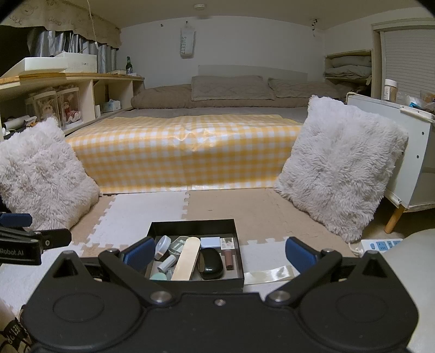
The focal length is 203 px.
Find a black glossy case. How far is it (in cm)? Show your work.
Location: (210, 263)
Endpoints: (196, 264), (223, 263)
Size in the image = √((223 − 196)² + (264 − 263)²) = 27 px
Actual size ≈ 5.4 cm
Distance = focal length × actual size / size in the image = 203 × 5.4 / 27 = 40.6 cm
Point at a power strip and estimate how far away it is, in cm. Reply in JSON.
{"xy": [381, 245], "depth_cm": 39.1}
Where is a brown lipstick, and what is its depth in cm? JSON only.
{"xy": [229, 260], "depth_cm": 40.8}
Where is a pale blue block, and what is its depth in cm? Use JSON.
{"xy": [210, 241], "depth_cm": 45.6}
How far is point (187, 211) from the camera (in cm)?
61.3
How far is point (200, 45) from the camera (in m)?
1.617
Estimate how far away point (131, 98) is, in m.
1.510
